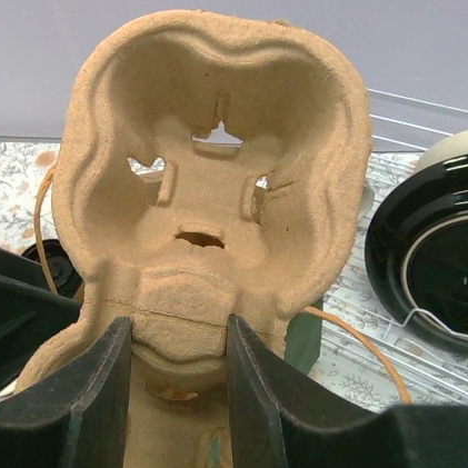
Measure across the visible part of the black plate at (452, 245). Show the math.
Actual span: about 16.1 cm
Edge pixels: (452, 159), (452, 329)
Apparent span = 329 - 159 = 170 px
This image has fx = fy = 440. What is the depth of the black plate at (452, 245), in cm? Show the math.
Distance from the camera = focal length * actual span / apparent span = 440 * 16.1 / 170 = 41.7 cm
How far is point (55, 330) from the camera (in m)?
0.228
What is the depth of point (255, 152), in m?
0.185
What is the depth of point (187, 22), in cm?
14.8
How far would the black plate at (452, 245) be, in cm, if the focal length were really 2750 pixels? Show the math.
Distance from the camera = focal length * actual span / apparent span = 2750 * 16.1 / 170 = 260.4 cm
